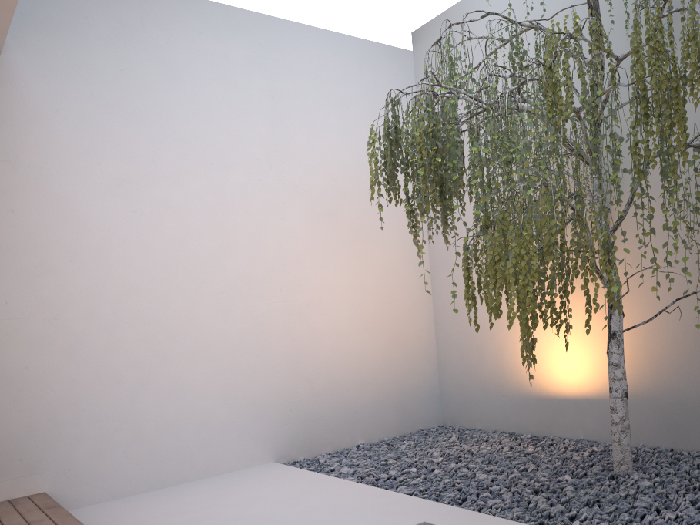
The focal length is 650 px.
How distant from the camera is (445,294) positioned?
543 cm

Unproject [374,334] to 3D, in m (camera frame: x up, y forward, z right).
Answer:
(-0.58, 5.28, 0.20)

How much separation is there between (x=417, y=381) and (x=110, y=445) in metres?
2.23

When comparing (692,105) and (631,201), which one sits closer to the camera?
(631,201)

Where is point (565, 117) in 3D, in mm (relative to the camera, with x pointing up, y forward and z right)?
(625, 2692, 887)

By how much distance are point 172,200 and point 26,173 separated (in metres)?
0.76

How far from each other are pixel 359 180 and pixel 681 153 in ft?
10.8

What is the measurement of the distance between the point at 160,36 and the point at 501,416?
11.5 feet

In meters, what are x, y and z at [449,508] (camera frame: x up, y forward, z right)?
(-1.16, 2.97, 0.47)

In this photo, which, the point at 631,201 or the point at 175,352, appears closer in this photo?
the point at 631,201

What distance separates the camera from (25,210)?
4313 mm

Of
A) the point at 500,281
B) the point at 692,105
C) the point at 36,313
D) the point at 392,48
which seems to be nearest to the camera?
the point at 500,281

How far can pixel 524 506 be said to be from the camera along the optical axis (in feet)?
9.52

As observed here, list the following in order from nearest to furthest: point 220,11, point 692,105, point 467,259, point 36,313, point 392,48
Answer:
point 467,259, point 692,105, point 36,313, point 220,11, point 392,48

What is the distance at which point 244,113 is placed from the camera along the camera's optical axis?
5002 mm

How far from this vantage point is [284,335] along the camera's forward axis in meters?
4.93

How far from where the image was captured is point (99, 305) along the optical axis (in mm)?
4414

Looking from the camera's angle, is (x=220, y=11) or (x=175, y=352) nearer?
(x=175, y=352)

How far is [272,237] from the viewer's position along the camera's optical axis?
4985 millimetres

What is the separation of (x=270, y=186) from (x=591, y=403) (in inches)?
109

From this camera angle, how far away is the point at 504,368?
4.80 m

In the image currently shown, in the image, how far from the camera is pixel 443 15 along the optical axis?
213 inches

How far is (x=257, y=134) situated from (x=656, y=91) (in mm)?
3248
